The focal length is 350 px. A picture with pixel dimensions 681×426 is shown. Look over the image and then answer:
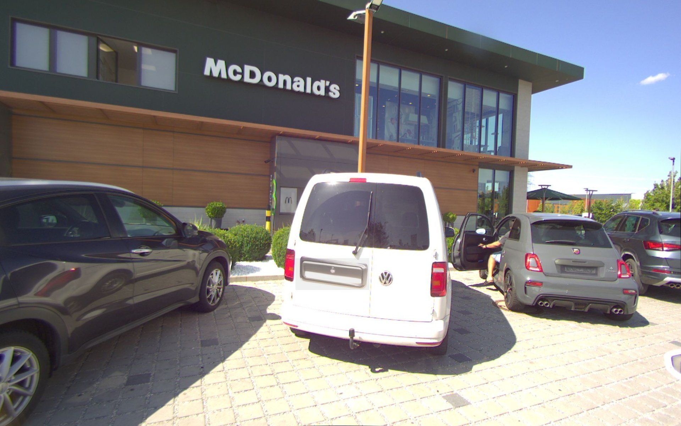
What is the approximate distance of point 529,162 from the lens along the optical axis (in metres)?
19.8

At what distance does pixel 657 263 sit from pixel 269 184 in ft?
39.0

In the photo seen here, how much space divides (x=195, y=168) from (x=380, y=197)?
38.4ft

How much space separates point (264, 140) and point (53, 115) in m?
6.82

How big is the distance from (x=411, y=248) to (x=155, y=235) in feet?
8.85

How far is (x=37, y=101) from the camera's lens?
33.9 feet

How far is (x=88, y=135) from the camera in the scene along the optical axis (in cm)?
1177

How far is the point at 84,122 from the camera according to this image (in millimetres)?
11730

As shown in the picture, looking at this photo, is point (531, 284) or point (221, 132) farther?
point (221, 132)

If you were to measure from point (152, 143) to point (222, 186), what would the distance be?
276cm

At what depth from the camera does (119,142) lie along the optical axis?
12.1m

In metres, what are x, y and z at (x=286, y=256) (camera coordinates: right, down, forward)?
(-0.57, 0.39, 3.52)

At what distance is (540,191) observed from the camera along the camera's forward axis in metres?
21.4

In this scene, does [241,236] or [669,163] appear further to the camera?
[669,163]

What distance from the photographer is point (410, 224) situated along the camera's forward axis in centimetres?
312

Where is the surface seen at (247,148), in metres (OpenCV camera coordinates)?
(-3.82, -2.59, 13.95)

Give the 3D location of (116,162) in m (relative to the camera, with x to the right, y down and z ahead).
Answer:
(-7.86, -1.78, 12.12)

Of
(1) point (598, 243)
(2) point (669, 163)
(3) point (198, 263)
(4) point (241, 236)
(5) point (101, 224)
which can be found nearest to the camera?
(5) point (101, 224)

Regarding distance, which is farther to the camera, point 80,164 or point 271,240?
point 80,164

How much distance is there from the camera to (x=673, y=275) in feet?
20.0

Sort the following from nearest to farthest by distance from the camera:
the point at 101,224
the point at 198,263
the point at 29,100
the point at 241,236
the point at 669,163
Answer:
the point at 101,224, the point at 198,263, the point at 241,236, the point at 29,100, the point at 669,163

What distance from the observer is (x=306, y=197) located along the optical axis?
3467 mm

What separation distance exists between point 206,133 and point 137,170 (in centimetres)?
274
